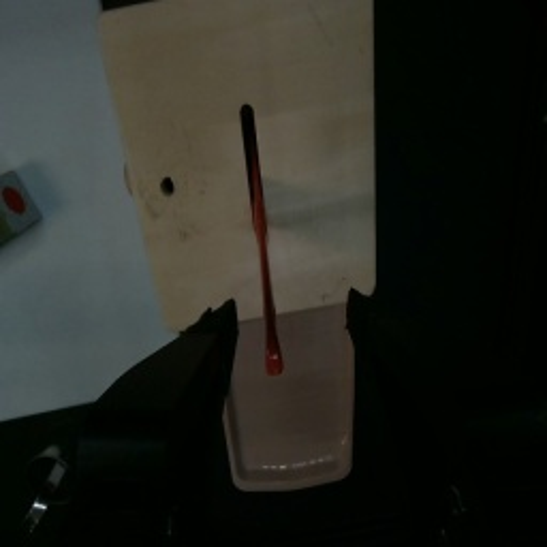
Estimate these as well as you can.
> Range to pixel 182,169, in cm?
~21.2 cm
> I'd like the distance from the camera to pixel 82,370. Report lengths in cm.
~37.3 cm
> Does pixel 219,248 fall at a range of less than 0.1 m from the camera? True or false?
false
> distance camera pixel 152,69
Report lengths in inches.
~7.6 in
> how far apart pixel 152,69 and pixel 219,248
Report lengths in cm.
~9.1 cm
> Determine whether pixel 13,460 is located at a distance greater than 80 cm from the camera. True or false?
false
